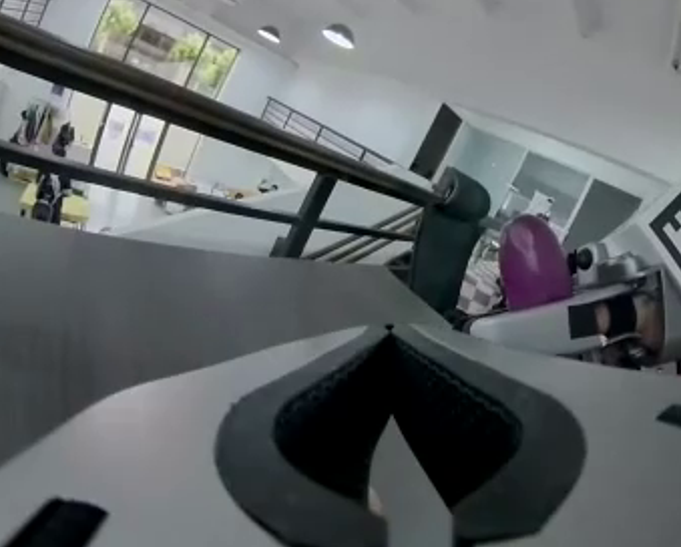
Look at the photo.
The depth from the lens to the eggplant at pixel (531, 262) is 17cm.
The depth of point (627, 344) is 15cm.
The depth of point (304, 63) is 572cm.
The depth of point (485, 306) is 134cm.
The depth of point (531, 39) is 247cm.
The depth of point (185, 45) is 499cm.
